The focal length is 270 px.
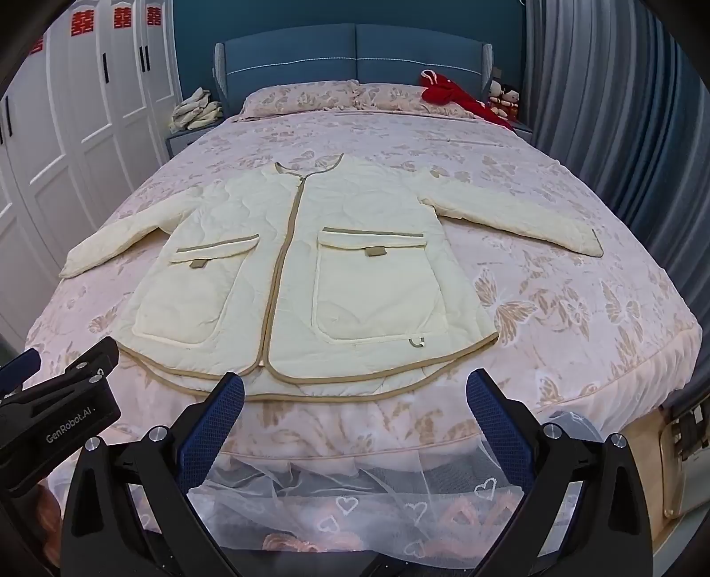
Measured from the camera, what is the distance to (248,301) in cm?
33.0

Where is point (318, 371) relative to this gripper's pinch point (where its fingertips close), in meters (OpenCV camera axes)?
(-0.040, 0.037, 0.142)

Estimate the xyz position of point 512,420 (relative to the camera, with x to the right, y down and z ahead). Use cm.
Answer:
(4.9, 3.8, 7.0)

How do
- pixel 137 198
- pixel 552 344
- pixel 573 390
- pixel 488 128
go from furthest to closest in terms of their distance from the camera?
1. pixel 488 128
2. pixel 137 198
3. pixel 552 344
4. pixel 573 390

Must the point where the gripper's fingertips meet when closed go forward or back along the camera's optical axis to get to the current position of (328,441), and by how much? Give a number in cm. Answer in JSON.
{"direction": "forward", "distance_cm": 11.9}

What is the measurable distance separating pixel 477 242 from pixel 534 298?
148 millimetres

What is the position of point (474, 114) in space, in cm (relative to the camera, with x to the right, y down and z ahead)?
(69.4, -108.8, 125.5)

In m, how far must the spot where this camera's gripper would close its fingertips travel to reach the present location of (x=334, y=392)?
0.149

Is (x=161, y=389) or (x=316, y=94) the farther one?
(x=316, y=94)

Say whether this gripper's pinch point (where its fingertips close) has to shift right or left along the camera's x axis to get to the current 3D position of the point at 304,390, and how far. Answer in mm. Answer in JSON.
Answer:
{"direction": "left", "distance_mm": 54}

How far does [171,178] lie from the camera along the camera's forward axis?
0.717 metres

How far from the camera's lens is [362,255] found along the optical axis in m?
0.380

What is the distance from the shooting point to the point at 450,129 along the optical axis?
3.463ft

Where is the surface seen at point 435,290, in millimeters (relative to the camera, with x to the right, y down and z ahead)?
(98, -10, 335)

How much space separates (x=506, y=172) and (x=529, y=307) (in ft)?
1.985

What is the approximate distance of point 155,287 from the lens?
34.0 cm

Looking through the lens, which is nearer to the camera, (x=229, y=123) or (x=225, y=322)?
(x=225, y=322)

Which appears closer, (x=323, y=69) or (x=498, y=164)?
(x=498, y=164)

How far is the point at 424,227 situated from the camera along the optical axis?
0.436 metres

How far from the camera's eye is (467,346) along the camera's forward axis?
29.0 cm

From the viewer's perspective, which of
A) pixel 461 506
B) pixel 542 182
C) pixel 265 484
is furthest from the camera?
pixel 542 182

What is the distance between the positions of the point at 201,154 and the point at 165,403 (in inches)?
39.81

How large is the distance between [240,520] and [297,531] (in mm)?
58

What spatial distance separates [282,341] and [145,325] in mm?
208

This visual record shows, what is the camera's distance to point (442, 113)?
4.094 feet

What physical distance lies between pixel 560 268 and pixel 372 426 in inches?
17.14

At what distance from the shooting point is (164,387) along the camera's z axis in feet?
0.867
